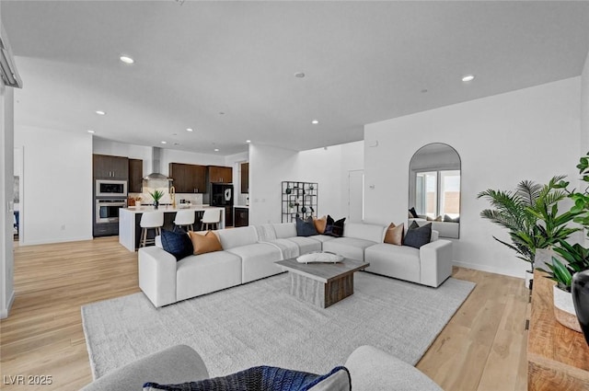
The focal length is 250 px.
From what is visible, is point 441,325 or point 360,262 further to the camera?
point 360,262

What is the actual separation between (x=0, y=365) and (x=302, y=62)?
3.67 metres

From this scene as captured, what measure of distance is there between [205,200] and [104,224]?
330 centimetres

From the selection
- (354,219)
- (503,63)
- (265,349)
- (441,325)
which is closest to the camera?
(265,349)

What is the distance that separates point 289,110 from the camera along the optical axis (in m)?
4.57

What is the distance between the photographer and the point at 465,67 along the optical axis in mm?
3008

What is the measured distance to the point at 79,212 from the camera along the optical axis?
6.41 meters

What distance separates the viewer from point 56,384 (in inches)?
65.8

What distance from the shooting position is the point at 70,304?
9.18 ft

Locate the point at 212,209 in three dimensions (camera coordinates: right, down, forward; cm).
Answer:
(-202, 34, 623)

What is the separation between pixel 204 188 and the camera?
9.37 metres

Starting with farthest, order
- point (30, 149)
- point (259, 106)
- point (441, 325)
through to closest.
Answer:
point (30, 149) → point (259, 106) → point (441, 325)

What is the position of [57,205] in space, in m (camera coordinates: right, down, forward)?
(-5.68, 0.24, 6.11)

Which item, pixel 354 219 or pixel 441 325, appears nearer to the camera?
pixel 441 325

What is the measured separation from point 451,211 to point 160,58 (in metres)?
4.78

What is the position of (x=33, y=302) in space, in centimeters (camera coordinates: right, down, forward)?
(-292, 119, 285)

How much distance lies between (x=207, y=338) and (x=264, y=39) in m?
2.78

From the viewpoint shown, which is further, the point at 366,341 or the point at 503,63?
the point at 503,63

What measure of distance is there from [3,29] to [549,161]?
20.8ft

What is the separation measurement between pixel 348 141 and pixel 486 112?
3.55 meters

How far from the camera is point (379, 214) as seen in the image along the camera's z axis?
5.25 meters

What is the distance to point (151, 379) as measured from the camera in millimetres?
832

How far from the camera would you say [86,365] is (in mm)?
1851
